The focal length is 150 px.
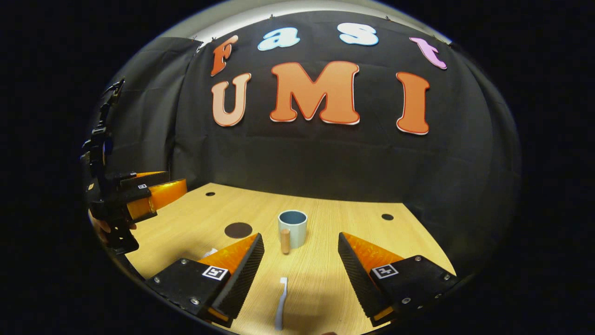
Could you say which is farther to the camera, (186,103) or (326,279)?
(186,103)

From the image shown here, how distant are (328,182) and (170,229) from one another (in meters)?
0.647

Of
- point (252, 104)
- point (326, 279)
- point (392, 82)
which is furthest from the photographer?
point (252, 104)

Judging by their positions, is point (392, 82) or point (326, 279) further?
point (392, 82)

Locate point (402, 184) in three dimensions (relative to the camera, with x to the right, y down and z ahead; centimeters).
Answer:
(45.4, 1.1, 53.1)

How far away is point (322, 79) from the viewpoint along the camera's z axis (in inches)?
17.41

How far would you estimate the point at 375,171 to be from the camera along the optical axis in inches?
21.56

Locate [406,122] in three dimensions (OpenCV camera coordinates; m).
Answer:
(0.418, -0.255, 0.420)

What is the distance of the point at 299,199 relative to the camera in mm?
655

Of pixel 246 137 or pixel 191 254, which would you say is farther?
pixel 246 137

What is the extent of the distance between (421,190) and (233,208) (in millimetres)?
813

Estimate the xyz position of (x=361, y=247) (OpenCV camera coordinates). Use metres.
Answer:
(0.055, 0.061, 0.106)

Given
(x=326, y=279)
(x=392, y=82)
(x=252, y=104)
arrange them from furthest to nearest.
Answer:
(x=252, y=104) → (x=392, y=82) → (x=326, y=279)

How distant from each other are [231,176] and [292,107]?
0.491 m

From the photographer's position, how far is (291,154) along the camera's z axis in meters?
0.615

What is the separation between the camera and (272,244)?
1.240 feet

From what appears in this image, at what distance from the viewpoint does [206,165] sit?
2.570 ft

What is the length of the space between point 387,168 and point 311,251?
45.1 centimetres

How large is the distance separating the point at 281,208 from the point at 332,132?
0.379 metres

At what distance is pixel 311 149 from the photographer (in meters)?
0.582

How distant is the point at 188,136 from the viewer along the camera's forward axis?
72.7cm

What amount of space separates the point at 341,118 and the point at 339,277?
1.813 feet

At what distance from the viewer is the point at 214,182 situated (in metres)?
0.811
